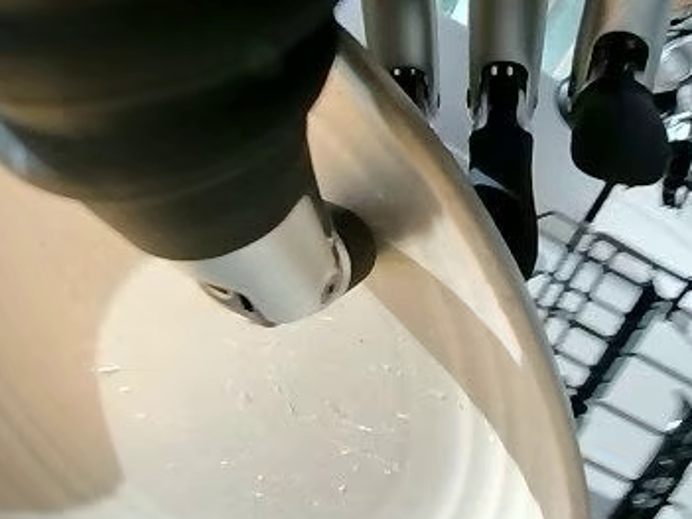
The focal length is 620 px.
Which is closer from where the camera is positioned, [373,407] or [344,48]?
[344,48]

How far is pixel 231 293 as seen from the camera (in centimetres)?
9.1

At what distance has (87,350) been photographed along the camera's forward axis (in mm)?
187

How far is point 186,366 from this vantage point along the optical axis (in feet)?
0.578

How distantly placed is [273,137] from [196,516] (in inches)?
6.36

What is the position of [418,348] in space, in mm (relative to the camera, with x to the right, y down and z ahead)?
(16, 20, 137)

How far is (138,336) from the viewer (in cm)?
17.9

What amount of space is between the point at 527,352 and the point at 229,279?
50 mm

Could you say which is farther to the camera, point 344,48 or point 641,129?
point 641,129

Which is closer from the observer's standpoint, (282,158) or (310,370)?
(282,158)

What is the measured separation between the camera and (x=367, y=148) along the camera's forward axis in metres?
0.098

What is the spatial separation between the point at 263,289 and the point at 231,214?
0.021 m

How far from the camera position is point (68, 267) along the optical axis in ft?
0.573

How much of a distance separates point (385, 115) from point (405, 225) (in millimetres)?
28

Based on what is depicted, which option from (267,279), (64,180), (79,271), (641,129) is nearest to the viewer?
(64,180)

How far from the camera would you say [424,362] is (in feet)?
0.455

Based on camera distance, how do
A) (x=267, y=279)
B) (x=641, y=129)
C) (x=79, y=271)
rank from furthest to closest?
1. (x=79, y=271)
2. (x=641, y=129)
3. (x=267, y=279)

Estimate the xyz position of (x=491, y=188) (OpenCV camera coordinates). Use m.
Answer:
(0.029, -0.014, 0.120)

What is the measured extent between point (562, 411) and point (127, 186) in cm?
8.0

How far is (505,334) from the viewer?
0.104 metres

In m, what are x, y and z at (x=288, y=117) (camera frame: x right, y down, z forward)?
(-0.006, -0.015, 0.065)

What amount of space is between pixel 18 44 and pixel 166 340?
5.23 inches

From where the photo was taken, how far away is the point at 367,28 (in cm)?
12.8
